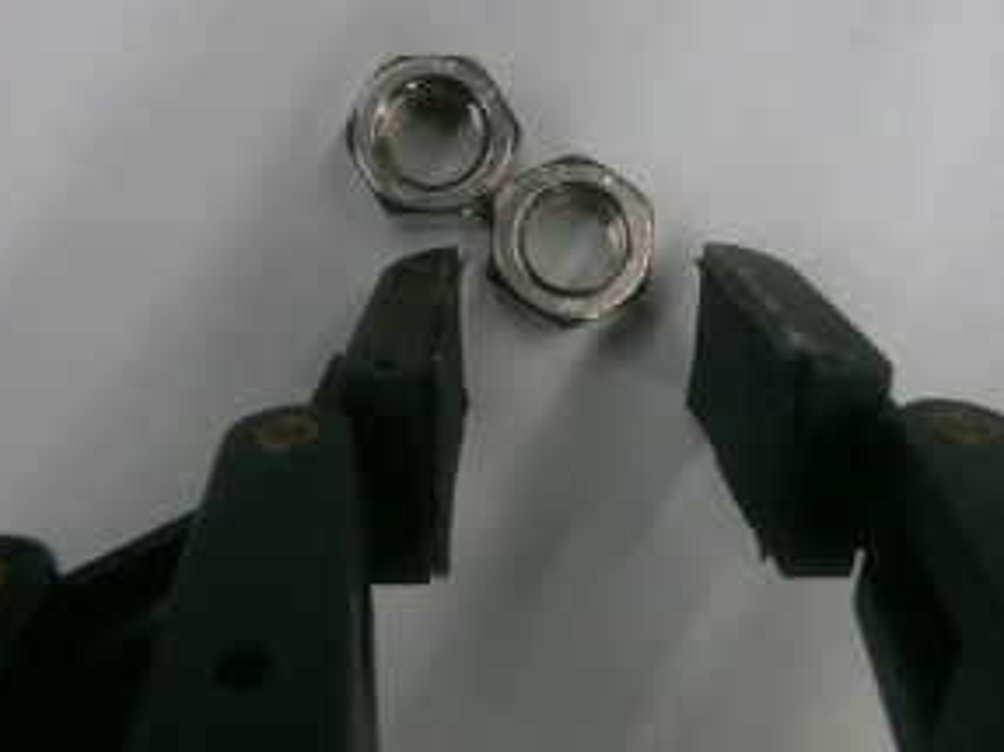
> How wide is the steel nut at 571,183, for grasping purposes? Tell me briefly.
Probably around 0.020 meters.
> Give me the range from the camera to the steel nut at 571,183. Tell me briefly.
Approximately 0.098 meters.
